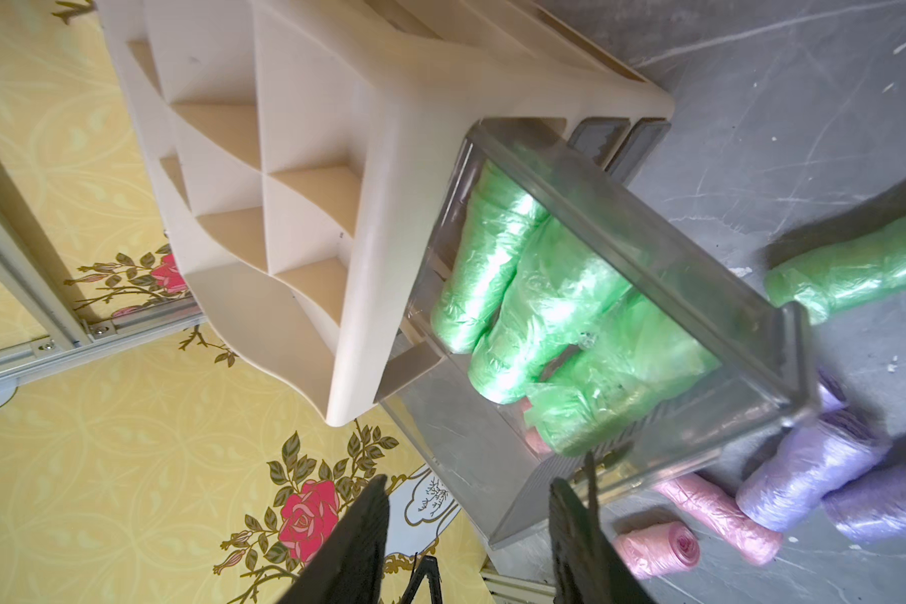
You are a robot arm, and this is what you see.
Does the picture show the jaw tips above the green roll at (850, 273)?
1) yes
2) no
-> 2
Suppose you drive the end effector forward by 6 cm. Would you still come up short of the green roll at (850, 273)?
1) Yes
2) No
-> 1
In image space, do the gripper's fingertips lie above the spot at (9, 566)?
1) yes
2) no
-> 1
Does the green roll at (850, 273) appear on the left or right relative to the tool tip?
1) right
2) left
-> 1
